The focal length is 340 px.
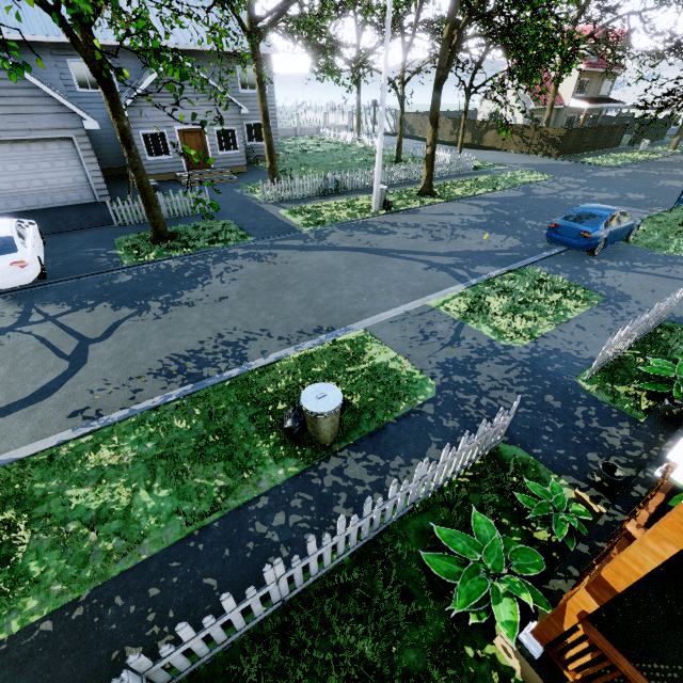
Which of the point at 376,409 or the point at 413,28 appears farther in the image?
the point at 413,28

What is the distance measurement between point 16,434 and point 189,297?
5.01 m

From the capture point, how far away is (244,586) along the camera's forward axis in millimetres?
4125

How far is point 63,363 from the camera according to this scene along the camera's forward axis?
7.49 m

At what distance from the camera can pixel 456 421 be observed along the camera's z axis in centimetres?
620

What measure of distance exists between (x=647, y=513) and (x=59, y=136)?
19.6 meters

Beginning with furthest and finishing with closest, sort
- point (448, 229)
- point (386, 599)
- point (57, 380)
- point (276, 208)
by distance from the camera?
point (276, 208)
point (448, 229)
point (57, 380)
point (386, 599)

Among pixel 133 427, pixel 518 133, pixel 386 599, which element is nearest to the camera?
pixel 386 599

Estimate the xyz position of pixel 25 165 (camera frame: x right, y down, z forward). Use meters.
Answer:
(-12.20, -6.77, 13.16)

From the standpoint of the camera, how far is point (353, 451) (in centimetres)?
565

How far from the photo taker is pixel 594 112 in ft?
125

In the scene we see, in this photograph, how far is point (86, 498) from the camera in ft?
16.4

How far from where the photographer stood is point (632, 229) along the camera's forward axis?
43.6 ft

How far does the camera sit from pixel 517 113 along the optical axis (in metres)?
34.6

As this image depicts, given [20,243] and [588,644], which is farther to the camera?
[20,243]

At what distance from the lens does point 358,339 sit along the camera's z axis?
833 centimetres

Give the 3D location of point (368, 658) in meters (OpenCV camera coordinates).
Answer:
(0.28, 3.32, 3.57)

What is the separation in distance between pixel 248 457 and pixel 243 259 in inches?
323

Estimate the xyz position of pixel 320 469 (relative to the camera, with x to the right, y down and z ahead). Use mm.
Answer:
(-328, 2013, 5391)

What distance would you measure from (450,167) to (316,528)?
2443 cm

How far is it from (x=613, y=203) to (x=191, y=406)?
2296 cm

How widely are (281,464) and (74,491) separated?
307cm
